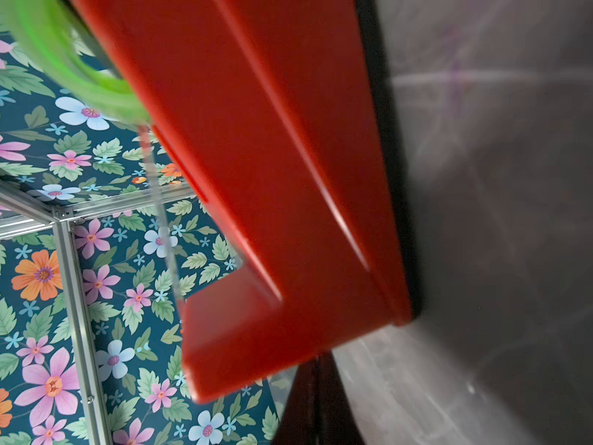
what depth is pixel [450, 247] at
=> 64 mm
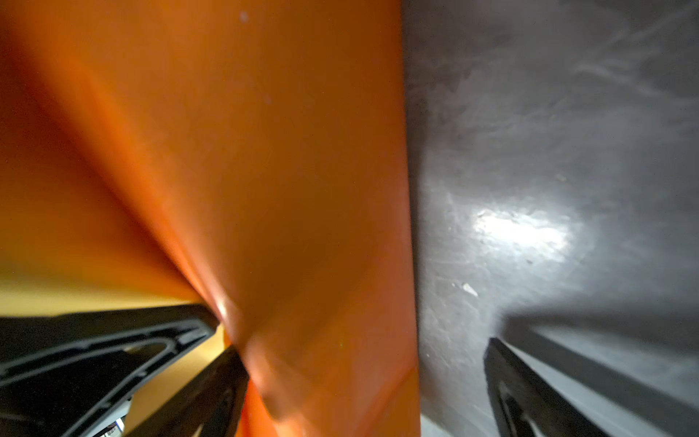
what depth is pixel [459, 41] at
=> 65 mm
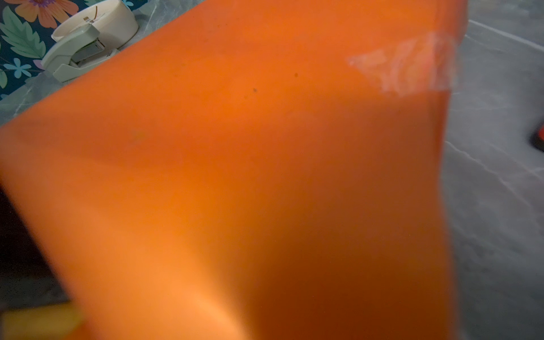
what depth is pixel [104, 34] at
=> 316 mm
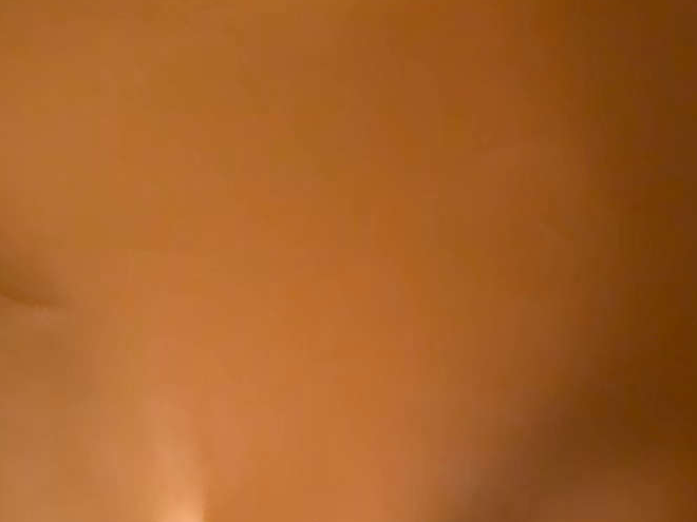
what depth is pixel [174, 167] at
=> 117 mm
